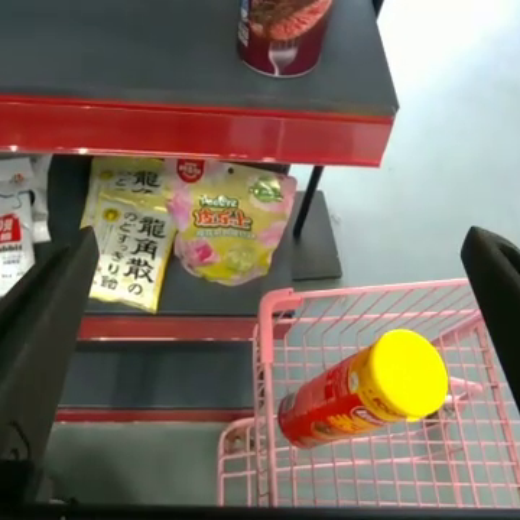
Could the gripper sweep through the whole right half of the photo and hit the can near [382, 389]?
yes
If you read the image row by row starting at the bottom edge, which of the pink cart near [423, 477] or the can near [382, 389] comes up first?
the pink cart
Reading the picture upward from its lower edge, which comes last, the yellow lid near [405, 363] or the pink cart near [423, 477]?
the yellow lid
